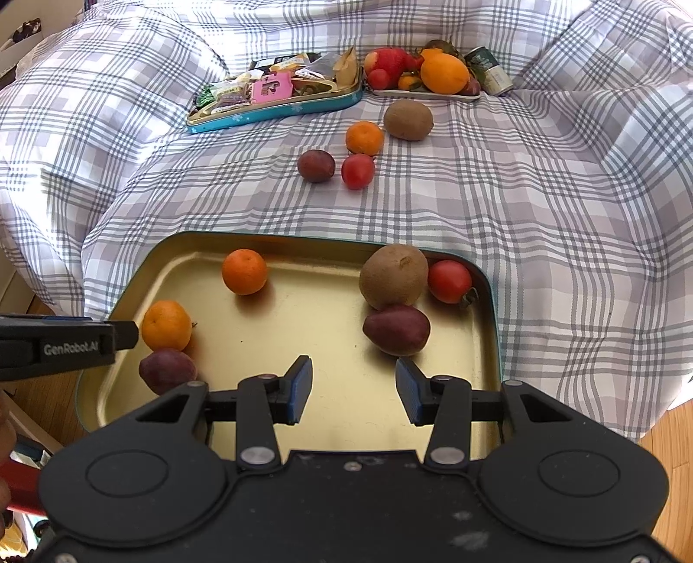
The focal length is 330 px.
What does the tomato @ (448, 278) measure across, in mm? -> 34 millimeters.
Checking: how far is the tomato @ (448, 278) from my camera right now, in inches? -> 9.5 inches.
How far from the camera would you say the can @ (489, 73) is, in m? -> 0.441 meters.
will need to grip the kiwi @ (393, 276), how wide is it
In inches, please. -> 2.0 inches.
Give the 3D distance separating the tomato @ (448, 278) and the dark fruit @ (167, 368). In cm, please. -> 21.9 centimeters.
